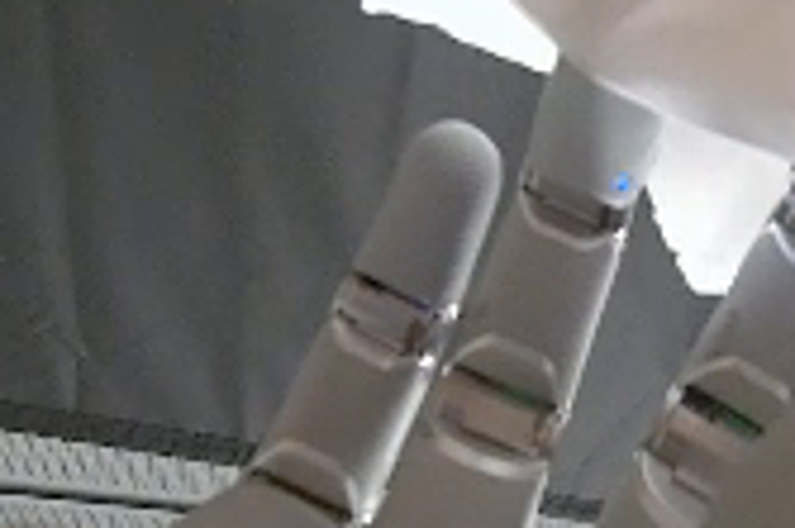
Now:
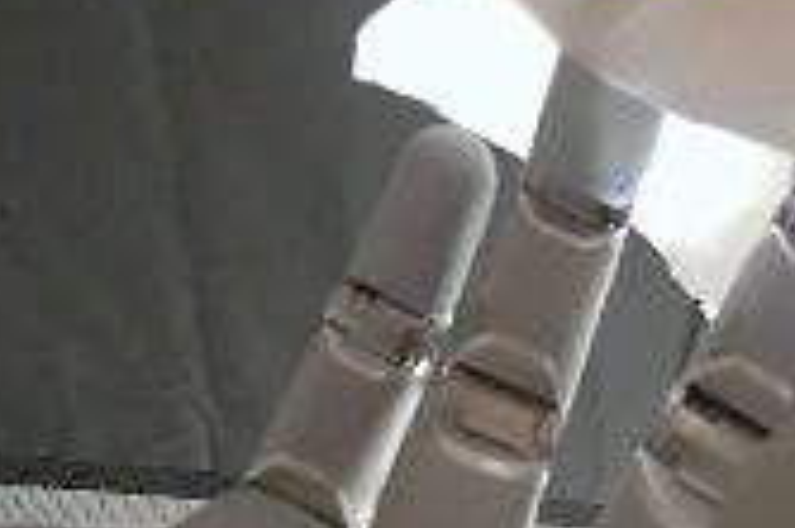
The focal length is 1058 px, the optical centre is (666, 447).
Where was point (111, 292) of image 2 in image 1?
out of view
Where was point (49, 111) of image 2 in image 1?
out of view
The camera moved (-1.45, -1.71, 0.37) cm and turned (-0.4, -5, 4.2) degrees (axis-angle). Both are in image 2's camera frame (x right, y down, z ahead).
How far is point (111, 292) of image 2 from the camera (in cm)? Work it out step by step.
Same point in image 1: out of view, so can't triangulate
Depth by eye ~ 73.8 cm
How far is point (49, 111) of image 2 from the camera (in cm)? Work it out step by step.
Same point in image 1: out of view, so can't triangulate
Depth by eye ~ 63.9 cm
